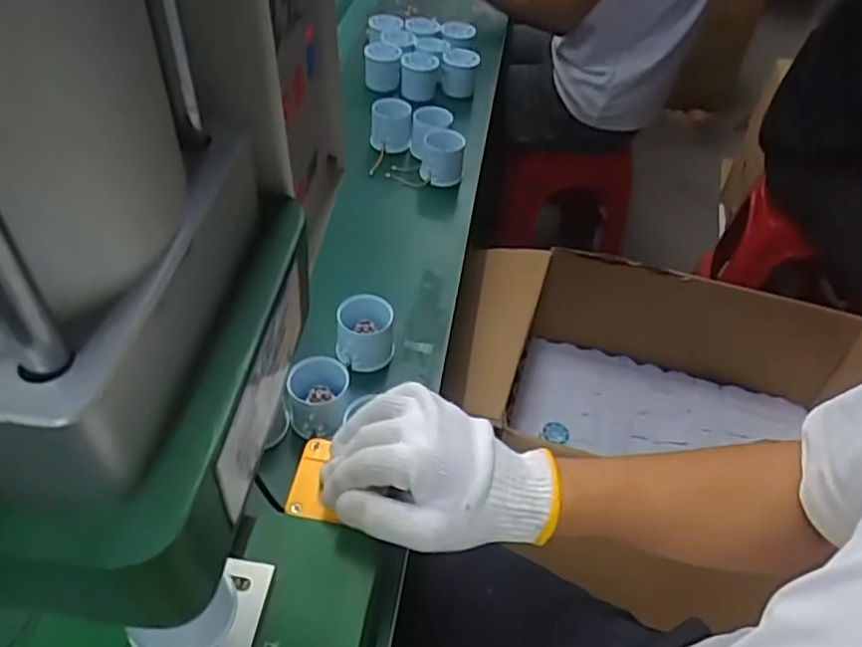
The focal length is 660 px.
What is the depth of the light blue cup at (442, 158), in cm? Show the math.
Edge pixels: (442, 128), (442, 188)
Actual size ≈ 7.6 cm
Size in pixels = 188 − 128 = 60 px
Depth = focal length × actual size / size in pixels = 660 × 7.6 / 60 = 83.6 cm
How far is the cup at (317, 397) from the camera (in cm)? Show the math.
Edge pixels: (318, 355), (318, 436)
Actual size ≈ 6.9 cm
Size in pixels = 436 − 355 = 81 px
Depth = focal length × actual size / size in pixels = 660 × 6.9 / 81 = 56.2 cm
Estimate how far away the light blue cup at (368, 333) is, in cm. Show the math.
Edge pixels: (364, 293), (364, 373)
Actual size ≈ 7.4 cm
Size in pixels = 373 − 293 = 80 px
Depth = focal length × actual size / size in pixels = 660 × 7.4 / 80 = 61.0 cm
